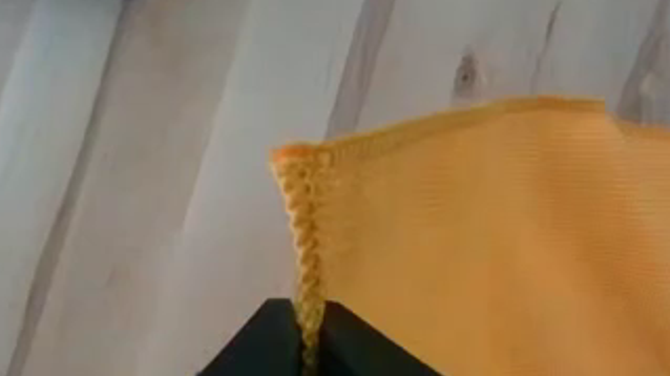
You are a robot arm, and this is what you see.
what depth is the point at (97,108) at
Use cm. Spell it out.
Twenty-seven centimetres.
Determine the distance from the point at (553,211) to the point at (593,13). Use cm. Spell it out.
Nine centimetres.
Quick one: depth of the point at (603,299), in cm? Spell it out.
Twenty-six centimetres.
